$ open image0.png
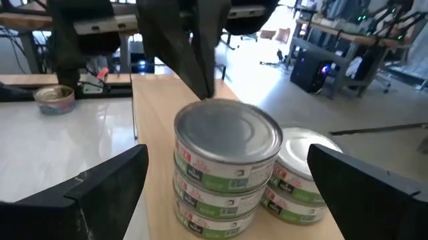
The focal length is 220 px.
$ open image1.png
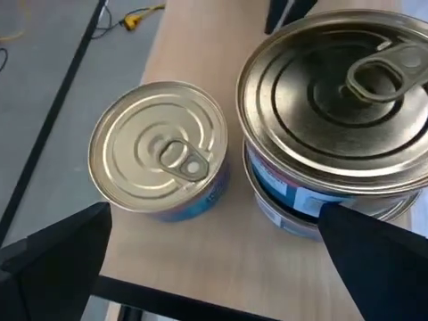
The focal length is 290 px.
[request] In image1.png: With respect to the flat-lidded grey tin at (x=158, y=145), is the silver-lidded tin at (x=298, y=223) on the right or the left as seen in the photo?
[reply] Right.
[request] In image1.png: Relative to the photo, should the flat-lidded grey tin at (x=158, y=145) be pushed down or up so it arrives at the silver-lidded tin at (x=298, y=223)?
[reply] Down.
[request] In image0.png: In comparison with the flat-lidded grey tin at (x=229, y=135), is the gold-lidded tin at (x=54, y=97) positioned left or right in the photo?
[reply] Left.
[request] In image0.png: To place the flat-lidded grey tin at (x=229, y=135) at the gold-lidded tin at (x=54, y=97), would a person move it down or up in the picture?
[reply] Up.
